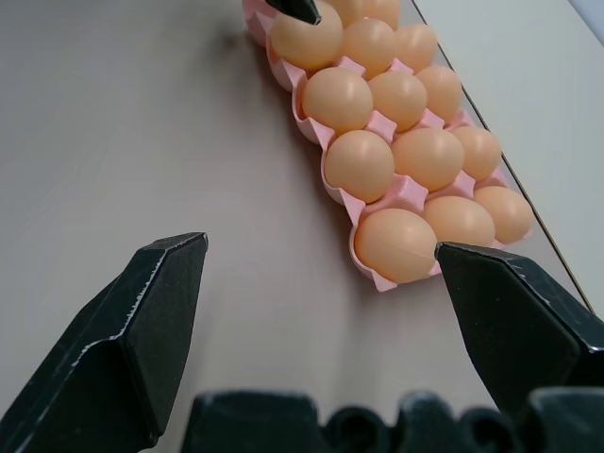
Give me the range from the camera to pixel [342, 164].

19.8cm.

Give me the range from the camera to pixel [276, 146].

23.3cm.

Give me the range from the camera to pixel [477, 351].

8.3cm.

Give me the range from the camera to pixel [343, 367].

17.9cm.

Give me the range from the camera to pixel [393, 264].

18.5cm.

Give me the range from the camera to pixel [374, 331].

19.6cm.

